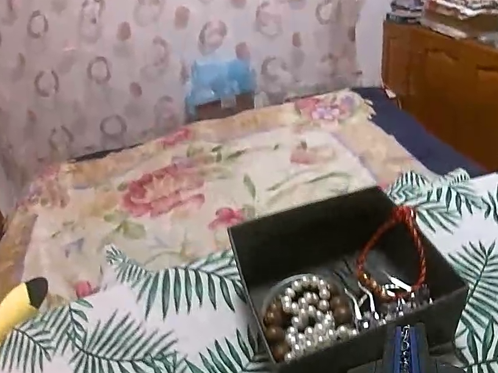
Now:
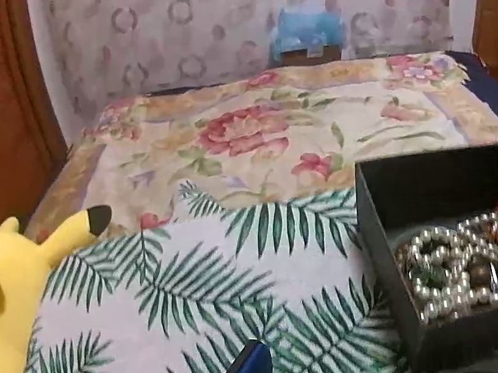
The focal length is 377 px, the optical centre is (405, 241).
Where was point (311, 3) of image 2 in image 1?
[222, 52]
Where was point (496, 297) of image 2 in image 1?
[354, 332]
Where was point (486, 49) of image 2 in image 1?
[395, 79]
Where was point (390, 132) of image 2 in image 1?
[298, 178]
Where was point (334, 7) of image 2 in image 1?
[244, 54]
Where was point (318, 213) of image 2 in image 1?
[210, 273]
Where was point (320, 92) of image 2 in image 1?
[232, 144]
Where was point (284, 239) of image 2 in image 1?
[183, 300]
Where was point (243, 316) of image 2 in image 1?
[154, 371]
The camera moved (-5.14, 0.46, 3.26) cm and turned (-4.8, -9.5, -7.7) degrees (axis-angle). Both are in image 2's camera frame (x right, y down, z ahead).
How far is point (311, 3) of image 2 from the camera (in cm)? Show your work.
Same point in image 1: (222, 52)
Lens distortion: too large to triangulate
Depth ≈ 161.4 cm
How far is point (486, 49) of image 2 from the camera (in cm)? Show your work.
Same point in image 1: (395, 79)
Lens distortion: too large to triangulate
Depth ≈ 195.3 cm
